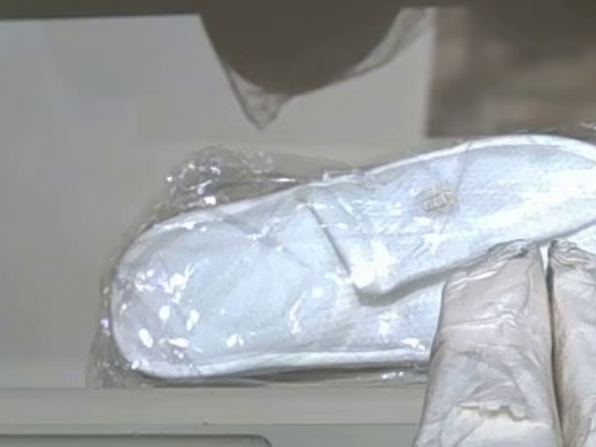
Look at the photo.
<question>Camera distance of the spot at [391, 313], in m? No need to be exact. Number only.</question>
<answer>0.41</answer>
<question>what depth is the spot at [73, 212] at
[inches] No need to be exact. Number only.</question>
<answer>20</answer>
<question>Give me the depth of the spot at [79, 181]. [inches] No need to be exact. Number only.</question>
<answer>20</answer>
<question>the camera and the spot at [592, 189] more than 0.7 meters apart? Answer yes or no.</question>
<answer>no</answer>
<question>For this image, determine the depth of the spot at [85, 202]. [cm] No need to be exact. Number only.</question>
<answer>51</answer>
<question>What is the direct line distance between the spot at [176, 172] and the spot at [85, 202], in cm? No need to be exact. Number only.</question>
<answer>5</answer>
